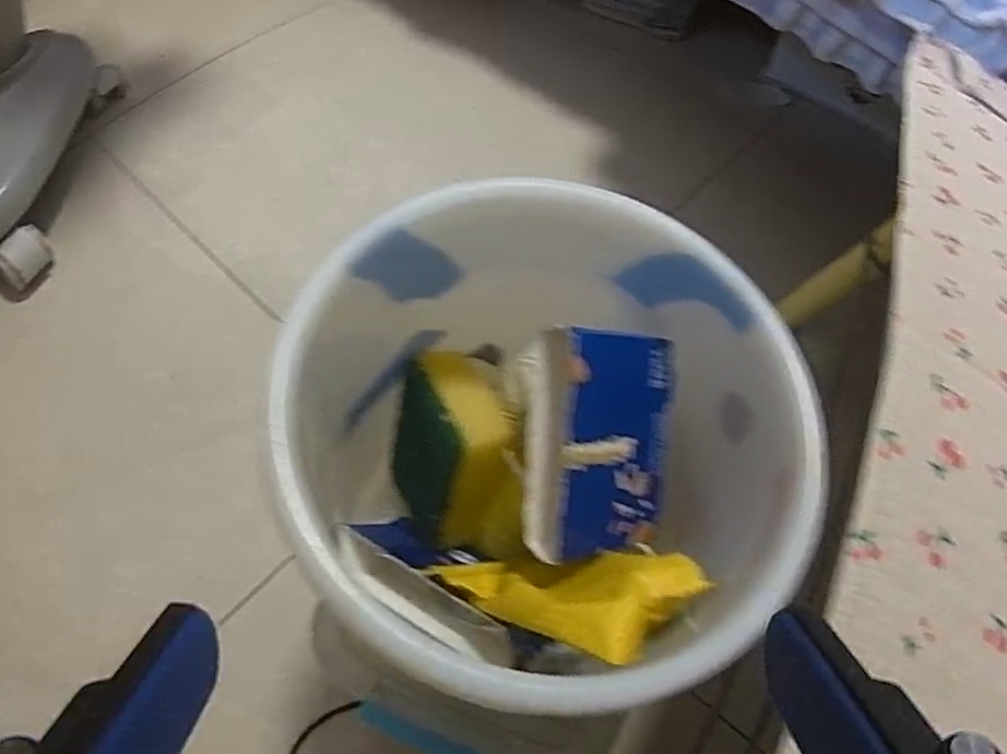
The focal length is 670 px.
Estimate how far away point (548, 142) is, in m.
0.69
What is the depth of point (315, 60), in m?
0.74
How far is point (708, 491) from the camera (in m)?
0.28
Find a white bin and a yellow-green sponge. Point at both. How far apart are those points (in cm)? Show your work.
White bin: at (507, 259), depth ≈ 27.0 cm
Yellow-green sponge: at (452, 431), depth ≈ 28.6 cm
Offset in the image plane ≈ 7.4 cm
Depth offset = 28.6 - 27.0 = 1.6 cm
Total distance = √(offset in the image plane² + depth offset²) = √(7.4² + 1.6²) = 7.6 cm
